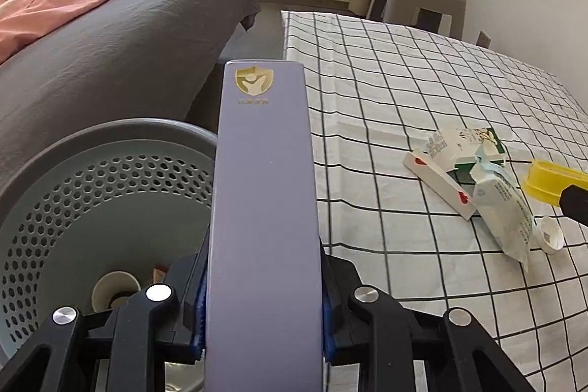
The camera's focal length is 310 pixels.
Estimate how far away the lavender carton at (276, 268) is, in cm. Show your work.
Real span ≈ 3.1 cm
Endpoints: (207, 268), (320, 268)
Span in the image = 320 − 207 = 113 px
Distance from the camera = focal length × real span ÷ span in the image = 310 × 3.1 ÷ 113 = 8.5 cm
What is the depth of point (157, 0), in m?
0.551
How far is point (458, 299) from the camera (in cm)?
18.3
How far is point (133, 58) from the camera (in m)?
0.458
